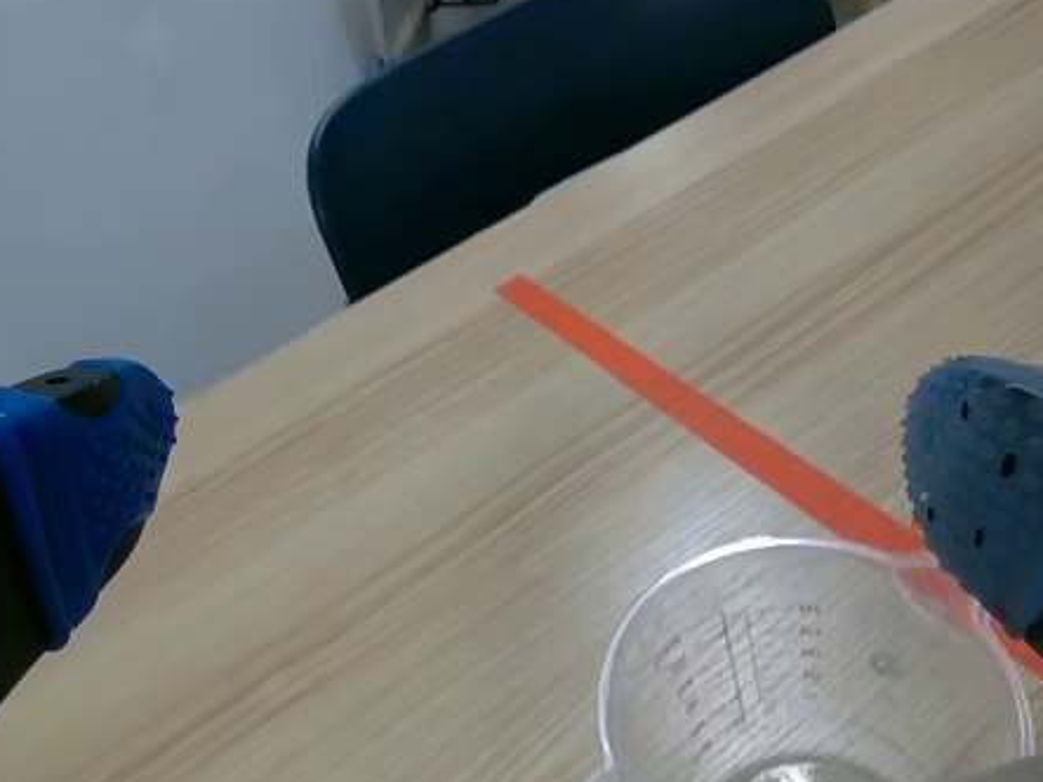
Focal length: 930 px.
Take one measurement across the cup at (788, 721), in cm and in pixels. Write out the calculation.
Physical span: about 9.4 cm
Edges: (599, 721), (1030, 721)
Span in pixels = 1030 - 599 = 431 px
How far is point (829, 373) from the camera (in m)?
0.41
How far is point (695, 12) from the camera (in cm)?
68.3
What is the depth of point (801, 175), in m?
0.54
